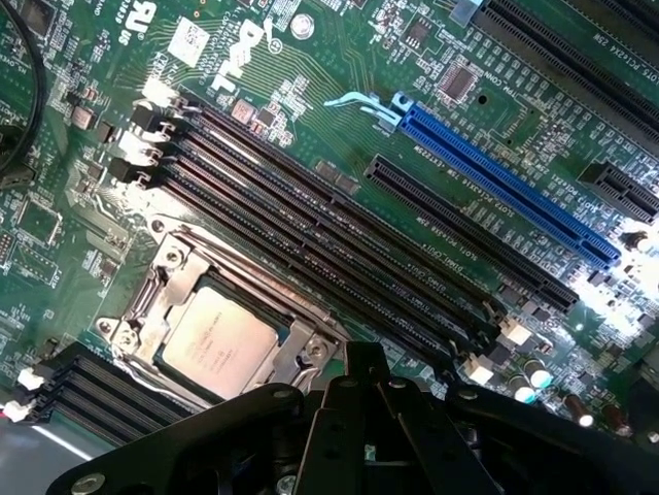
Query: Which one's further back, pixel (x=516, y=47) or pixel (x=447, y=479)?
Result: That would be pixel (x=516, y=47).
